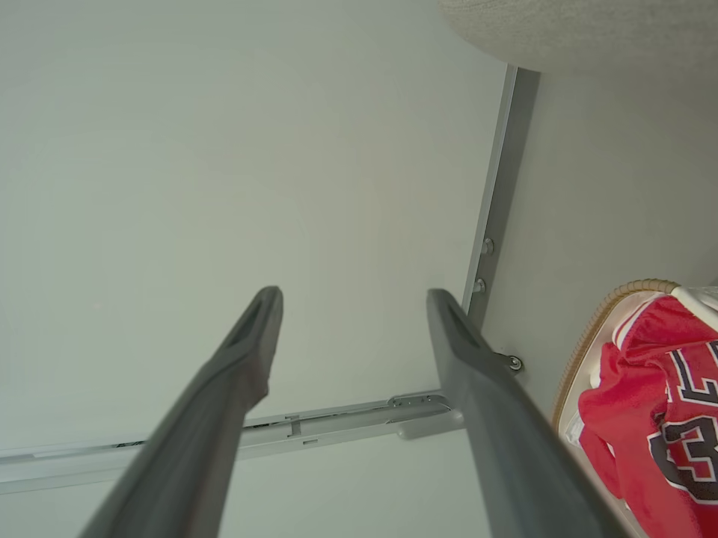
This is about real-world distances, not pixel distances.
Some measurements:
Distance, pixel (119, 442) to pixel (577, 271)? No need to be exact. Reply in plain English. Pixel (577, 271) lies at a distance from pixel (119, 442) of about 41 in.
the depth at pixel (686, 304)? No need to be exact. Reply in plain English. In this image, the depth of pixel (686, 304) is roughly 11 in.
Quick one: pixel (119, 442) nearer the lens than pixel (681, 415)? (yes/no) no
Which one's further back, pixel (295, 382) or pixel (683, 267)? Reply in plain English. Of pixel (295, 382) and pixel (683, 267), the one sitting further away is pixel (295, 382).
